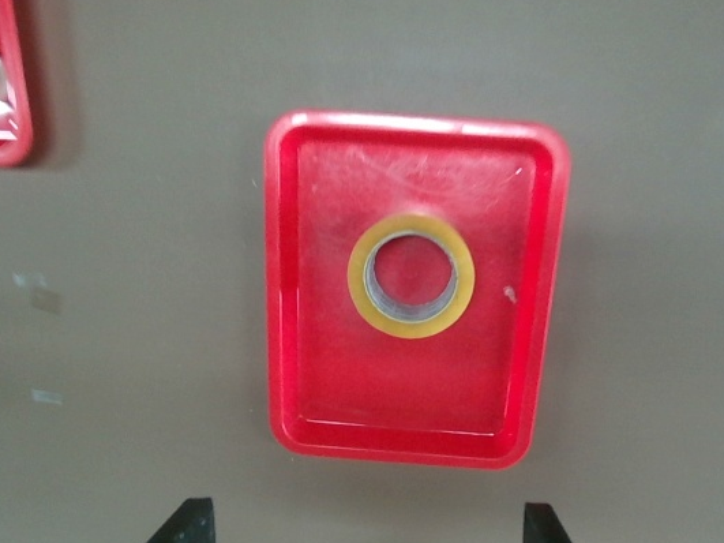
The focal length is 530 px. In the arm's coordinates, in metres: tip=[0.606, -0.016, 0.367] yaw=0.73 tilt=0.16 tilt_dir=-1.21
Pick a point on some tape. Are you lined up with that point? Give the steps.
Tape: at (411, 276)
Spot straight below the gripper: (414, 286)
Offset right in the picture ≈ -0.003 m
Offset up in the picture ≈ 0.010 m
Picture right, in the arm's axes = (cos(yaw), sin(yaw)) = (cos(0.73), sin(0.73)) = (0.745, 0.667)
Picture up, in the arm's axes = (-sin(yaw), cos(yaw)) = (-0.667, 0.745)
Move = offset right × picture right + offset up × picture up = -0.003 × (0.745, 0.667) + 0.010 × (-0.667, 0.745) = (-0.009, 0.005) m
Goal = tip + move = (0.606, -0.016) + (-0.009, 0.005) = (0.597, -0.011) m
Distance to move = √((-0.009)² + 0.005²) = 0.010 m
Lined up (within 0.02 m)? 0.010 < 0.02, so yes
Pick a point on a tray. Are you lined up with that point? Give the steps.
Tray: at (521, 389)
Spot straight below the gripper: (414, 286)
Offset right in the picture ≈ 0.107 m
Offset up in the picture ≈ -0.100 m
Picture right, in the arm's axes = (cos(yaw), sin(yaw)) = (cos(0.73), sin(0.73)) = (0.745, 0.667)
Picture up, in the arm's axes = (-sin(yaw), cos(yaw)) = (-0.667, 0.745)
Move = offset right × picture right + offset up × picture up = 0.107 × (0.745, 0.667) + (-0.100) × (-0.667, 0.745) = (0.146, -0.003) m
Goal = tip + move = (0.606, -0.016) + (0.146, -0.003) = (0.752, -0.019) m
Distance to move = √(0.146² + (-0.003)²) = 0.146 m
Lined up (within 0.02 m)? 0.146 ≥ 0.02, so no
